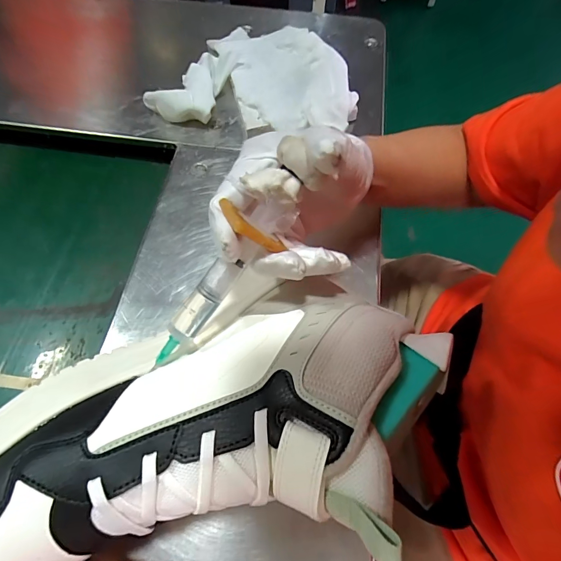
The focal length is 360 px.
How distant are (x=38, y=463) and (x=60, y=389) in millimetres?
38

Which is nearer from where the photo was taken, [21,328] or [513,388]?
[513,388]

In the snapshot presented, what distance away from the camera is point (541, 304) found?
233 mm

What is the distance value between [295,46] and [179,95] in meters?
0.166

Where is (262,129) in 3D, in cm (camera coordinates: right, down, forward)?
(-2.1, -17.4, 39.8)

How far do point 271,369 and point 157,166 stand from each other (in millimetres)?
347

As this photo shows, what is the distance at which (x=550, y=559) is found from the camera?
20.6cm

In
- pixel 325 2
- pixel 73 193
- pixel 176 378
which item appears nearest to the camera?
pixel 176 378

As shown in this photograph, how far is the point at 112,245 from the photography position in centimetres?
37.5

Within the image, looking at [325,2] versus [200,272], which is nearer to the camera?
[200,272]

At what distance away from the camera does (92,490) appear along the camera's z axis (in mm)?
163

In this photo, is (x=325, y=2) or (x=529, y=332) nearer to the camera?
(x=529, y=332)

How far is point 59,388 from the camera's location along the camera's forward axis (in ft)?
0.639

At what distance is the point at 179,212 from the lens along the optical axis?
0.366m

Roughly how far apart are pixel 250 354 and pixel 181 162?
10.97 inches

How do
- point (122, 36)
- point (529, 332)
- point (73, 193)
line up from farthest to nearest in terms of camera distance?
point (122, 36), point (73, 193), point (529, 332)

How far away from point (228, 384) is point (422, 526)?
0.324m

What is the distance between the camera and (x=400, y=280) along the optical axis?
0.541 m

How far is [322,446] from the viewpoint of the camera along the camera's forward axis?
16.7 cm

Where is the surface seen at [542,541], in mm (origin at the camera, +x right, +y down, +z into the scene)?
(144, 143, 211)

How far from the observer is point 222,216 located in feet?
0.601

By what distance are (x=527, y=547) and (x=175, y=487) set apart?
0.212 m

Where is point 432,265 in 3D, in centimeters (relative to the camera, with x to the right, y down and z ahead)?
(23.7, -2.6, 56.8)
